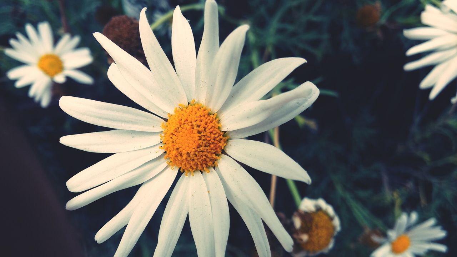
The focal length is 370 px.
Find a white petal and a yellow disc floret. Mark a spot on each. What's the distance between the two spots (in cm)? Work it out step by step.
White petal: at (110, 114), depth ≈ 6.4 cm
Yellow disc floret: at (192, 138), depth ≈ 6.3 cm
Difference in the image plane ≈ 1.5 cm
Depth difference = 6.4 - 6.3 = 0.1 cm
Straight-line distance = √(difference in the image plane² + depth difference²) = √(1.5² + 0.1²) = 1.5 cm
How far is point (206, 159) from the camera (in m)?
0.064
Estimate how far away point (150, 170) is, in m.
0.068
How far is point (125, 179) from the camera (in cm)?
6.5
